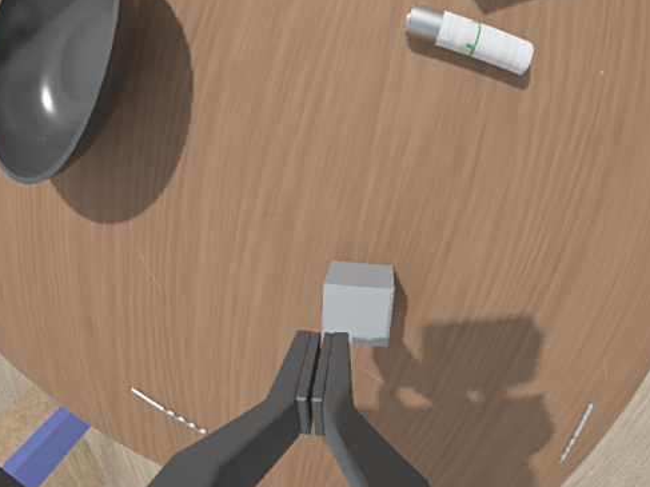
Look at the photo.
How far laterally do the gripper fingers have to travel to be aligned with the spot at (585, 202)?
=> right: 0.115 metres
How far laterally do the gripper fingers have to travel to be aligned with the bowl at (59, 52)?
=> left: 0.165 metres
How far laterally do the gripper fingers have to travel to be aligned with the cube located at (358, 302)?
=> right: 0.009 metres
